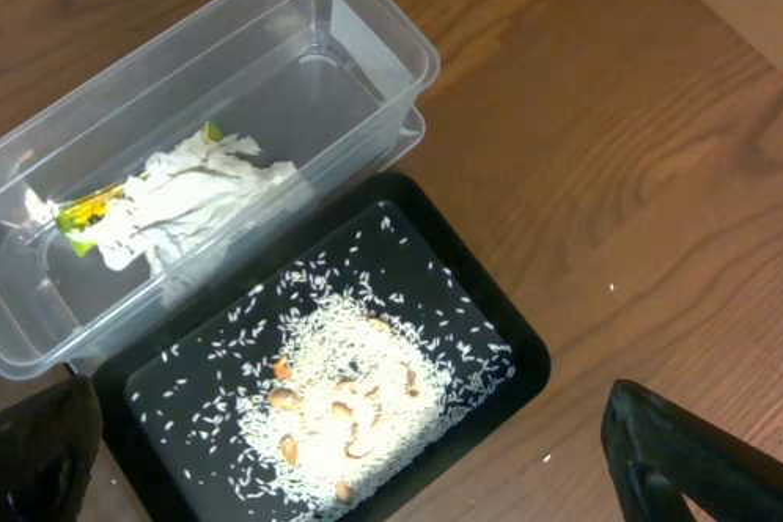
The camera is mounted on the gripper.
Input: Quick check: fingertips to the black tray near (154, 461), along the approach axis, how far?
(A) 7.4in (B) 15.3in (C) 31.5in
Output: (A)
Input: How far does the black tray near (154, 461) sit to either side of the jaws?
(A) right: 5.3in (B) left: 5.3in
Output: (B)
